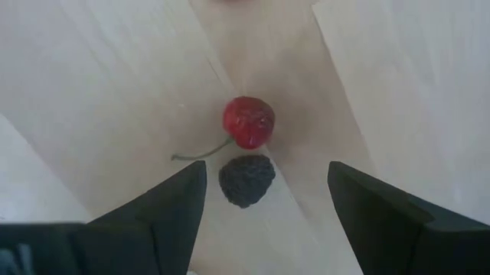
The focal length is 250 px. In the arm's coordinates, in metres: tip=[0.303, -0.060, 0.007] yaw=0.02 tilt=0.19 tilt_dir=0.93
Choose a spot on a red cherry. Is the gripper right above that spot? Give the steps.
Red cherry: at (249, 117)
Spot straight below the gripper: (266, 174)
Error right in the picture ≈ -0.008 m
Error up in the picture ≈ 0.027 m
Picture right, in the arm's axes = (cos(yaw), sin(yaw)) = (cos(0.02), sin(0.02)) = (1.000, 0.020)
Picture up, in the arm's axes = (-sin(yaw), cos(yaw)) = (-0.020, 1.000)
Move = error right × picture right + error up × picture up = -0.008 × (1.000, 0.020) + 0.027 × (-0.020, 1.000) = (-0.009, 0.027) m
Goal = tip + move = (0.303, -0.060) + (-0.009, 0.027) = (0.294, -0.033) m
Distance to move = √((-0.009)² + 0.027²) = 0.028 m
Lined up (within 0.02 m)? 0.028 ≥ 0.02, so no
